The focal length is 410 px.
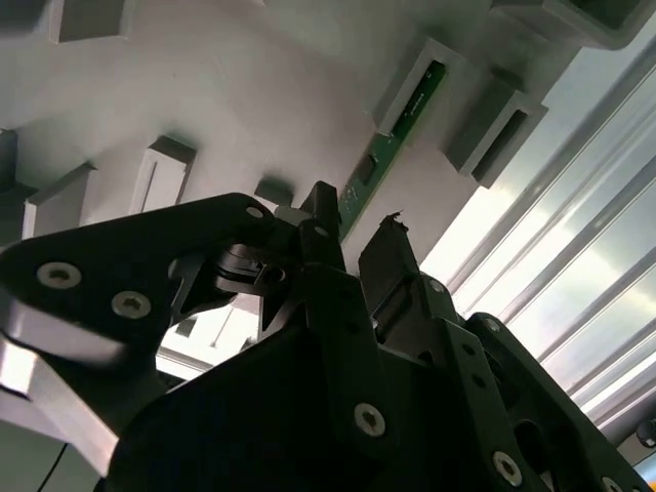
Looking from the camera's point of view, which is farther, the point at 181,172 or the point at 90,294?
the point at 181,172

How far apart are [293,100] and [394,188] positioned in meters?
0.058

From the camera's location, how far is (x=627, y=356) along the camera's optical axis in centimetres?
24.6

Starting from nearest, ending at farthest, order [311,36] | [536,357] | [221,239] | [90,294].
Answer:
[90,294] → [221,239] → [311,36] → [536,357]

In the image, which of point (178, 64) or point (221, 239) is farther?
point (178, 64)

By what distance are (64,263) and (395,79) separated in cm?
13.5

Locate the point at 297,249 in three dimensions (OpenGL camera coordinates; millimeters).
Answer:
(-8, -2, -111)

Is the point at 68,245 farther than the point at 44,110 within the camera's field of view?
No

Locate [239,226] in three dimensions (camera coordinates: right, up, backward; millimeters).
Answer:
(-22, 4, -101)

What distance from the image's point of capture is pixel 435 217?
19.2 cm

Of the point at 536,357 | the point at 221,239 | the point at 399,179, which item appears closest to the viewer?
the point at 221,239

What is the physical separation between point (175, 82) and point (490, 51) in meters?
0.124

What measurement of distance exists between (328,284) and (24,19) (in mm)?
159

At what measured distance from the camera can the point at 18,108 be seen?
0.554 ft

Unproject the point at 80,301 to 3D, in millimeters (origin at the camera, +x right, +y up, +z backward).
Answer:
(-39, -9, -63)

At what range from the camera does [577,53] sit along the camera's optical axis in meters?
0.156

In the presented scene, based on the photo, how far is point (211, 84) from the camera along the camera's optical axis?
16.2 centimetres

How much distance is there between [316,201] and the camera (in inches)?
5.37

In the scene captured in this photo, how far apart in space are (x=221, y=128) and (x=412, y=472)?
0.484 feet

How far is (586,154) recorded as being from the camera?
0.182m

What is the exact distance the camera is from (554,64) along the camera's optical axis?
15.7cm

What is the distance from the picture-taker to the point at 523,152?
0.182 metres

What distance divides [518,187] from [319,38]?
11.3 centimetres
